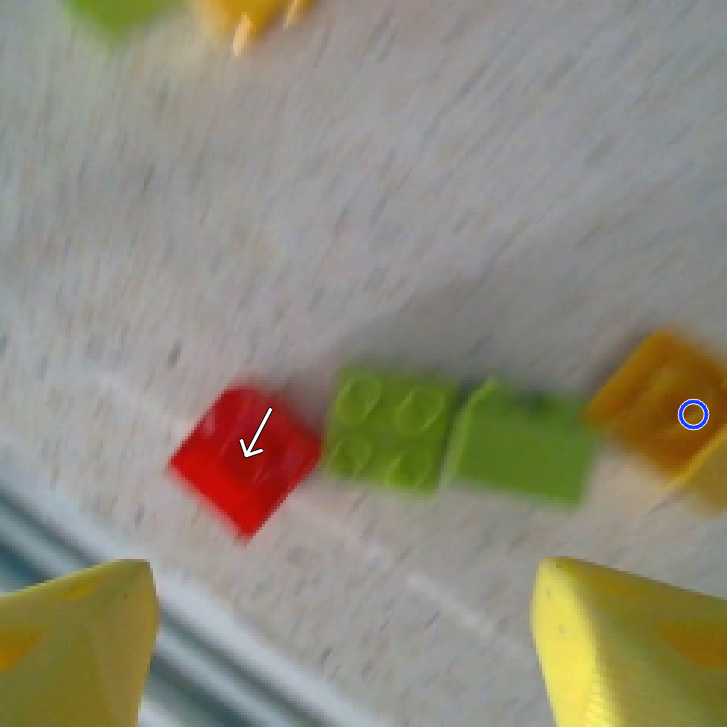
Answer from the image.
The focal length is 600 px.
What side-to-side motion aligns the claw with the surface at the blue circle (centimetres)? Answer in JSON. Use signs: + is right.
{"right_cm": 8.3}
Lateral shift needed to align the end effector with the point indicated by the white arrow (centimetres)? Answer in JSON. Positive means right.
{"right_cm": -2.6}
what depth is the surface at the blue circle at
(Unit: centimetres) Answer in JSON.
{"result_cm": 13.9}
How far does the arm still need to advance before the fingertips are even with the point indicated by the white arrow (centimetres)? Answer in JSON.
{"result_cm": 6.6}
